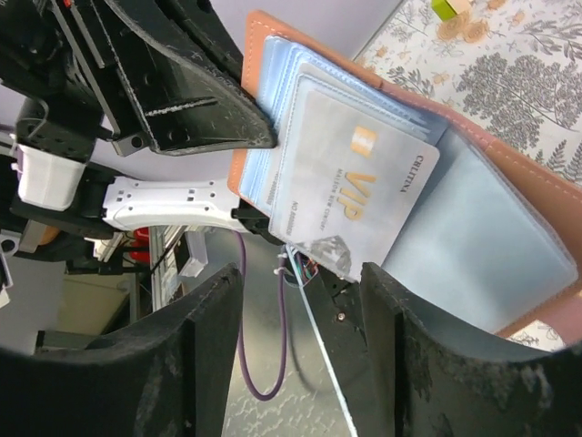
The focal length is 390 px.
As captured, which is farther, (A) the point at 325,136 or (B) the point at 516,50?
(B) the point at 516,50

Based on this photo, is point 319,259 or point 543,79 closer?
point 319,259

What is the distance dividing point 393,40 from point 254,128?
50.4cm

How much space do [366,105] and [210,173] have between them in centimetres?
73.4

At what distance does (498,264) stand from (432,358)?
7.7cm

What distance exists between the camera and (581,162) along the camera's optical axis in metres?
0.34

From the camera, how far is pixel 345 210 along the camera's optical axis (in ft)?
0.55

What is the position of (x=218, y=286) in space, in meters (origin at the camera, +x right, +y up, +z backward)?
(-0.021, -0.020, -0.117)

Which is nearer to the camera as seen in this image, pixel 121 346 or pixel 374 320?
pixel 121 346

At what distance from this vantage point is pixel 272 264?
2.117 ft

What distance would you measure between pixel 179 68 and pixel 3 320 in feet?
7.47

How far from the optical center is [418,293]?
0.16m

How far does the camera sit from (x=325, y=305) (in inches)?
20.69

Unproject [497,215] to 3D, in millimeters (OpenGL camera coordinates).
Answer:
(68, 1, -126)

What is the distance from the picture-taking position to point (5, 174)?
2.201 ft

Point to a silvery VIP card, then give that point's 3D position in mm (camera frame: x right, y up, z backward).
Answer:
[355, 191], at (26, 11, -158)

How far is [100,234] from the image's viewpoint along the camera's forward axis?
546 mm

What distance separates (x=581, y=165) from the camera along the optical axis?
1.122 ft

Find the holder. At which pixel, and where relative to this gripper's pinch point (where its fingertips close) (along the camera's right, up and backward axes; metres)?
[496, 237], offset (0.065, 0.014, 0.020)
